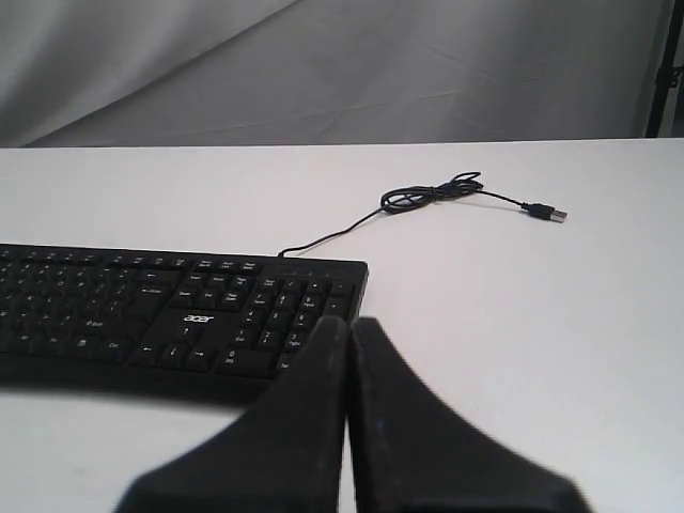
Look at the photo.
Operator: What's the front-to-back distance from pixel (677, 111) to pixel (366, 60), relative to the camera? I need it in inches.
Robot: 6.6
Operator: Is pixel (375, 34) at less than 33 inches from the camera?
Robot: no
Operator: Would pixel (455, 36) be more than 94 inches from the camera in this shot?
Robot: no
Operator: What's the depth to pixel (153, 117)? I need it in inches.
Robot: 46.6
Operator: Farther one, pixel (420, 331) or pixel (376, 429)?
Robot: pixel (420, 331)
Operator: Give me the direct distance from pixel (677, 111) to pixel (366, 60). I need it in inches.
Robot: 22.3
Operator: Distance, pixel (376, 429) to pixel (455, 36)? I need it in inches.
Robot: 42.0
